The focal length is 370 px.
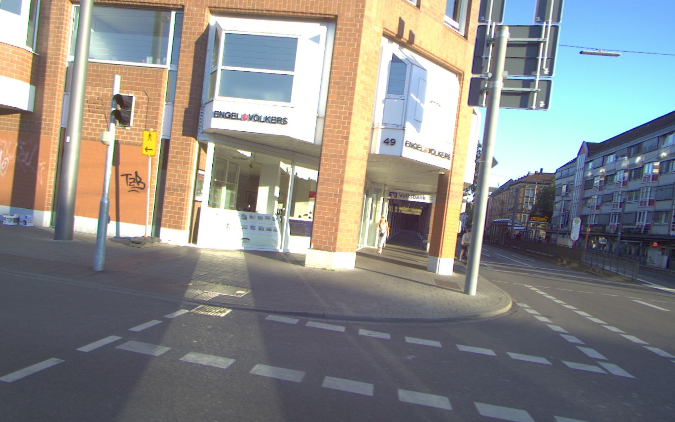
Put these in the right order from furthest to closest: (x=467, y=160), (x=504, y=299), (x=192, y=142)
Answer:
(x=467, y=160), (x=192, y=142), (x=504, y=299)

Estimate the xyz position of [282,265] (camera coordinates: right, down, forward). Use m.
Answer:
(-1.38, 1.32, 9.30)

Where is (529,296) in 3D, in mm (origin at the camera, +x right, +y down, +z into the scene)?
(5457, 2337, 10509)

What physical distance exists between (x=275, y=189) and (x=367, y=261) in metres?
4.67

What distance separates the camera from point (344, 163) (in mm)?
9977

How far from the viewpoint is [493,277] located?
14.4 m

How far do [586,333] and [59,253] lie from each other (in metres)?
10.5

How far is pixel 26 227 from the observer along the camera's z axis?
33.9 ft

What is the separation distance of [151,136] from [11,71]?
4703 mm

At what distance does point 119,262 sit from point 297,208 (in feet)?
39.9

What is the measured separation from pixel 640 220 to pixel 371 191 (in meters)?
47.5

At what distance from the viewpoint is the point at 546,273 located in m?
18.3

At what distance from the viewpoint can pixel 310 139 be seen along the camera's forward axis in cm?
1007

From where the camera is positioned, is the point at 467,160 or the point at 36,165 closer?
the point at 36,165

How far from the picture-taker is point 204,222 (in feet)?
34.9

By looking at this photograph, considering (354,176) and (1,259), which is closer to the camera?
(1,259)

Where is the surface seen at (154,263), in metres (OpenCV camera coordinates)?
(-3.94, 1.09, 7.96)

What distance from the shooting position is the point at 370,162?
12.4m

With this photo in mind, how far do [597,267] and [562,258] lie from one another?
170 inches

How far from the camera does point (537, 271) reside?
1862 centimetres

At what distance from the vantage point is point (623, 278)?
18432mm

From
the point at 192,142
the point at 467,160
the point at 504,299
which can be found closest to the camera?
the point at 504,299

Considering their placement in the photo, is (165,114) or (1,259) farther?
(165,114)
